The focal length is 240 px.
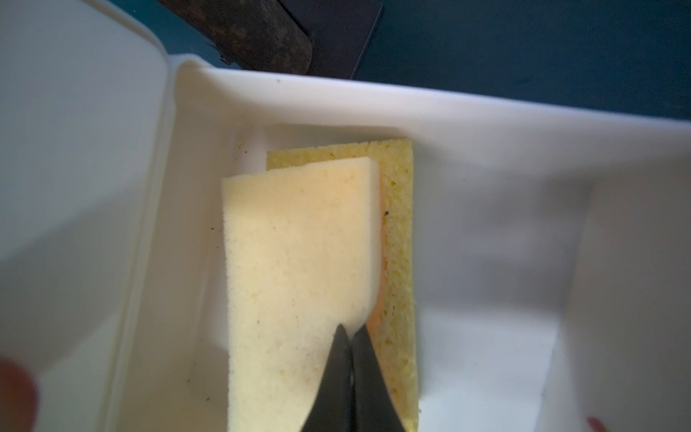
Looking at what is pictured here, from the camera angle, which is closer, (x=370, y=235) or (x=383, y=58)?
(x=370, y=235)

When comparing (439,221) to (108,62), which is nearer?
(108,62)

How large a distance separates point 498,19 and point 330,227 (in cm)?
20.5

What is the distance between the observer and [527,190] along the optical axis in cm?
12.1

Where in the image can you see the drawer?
[486,124]

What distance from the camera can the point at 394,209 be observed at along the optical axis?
0.363 ft

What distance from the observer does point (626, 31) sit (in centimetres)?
15.4

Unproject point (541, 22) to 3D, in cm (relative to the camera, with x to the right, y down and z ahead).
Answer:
(14.1, -12.2, 17.3)

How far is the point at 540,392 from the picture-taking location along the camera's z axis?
11.5 centimetres

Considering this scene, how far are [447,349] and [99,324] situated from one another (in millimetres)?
149

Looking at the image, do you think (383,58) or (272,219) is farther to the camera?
(383,58)

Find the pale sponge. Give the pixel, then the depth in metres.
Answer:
(299, 262), 0.099 metres

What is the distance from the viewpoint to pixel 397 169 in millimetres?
112

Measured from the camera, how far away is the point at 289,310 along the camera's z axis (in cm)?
9.8

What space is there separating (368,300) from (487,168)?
0.090 meters

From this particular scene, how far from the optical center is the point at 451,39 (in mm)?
196

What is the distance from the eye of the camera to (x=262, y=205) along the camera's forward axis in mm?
106

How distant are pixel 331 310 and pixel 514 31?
8.78 inches

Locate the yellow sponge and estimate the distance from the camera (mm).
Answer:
(399, 224), 110 mm

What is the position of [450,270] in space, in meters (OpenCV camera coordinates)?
(0.057, 0.033, 0.131)
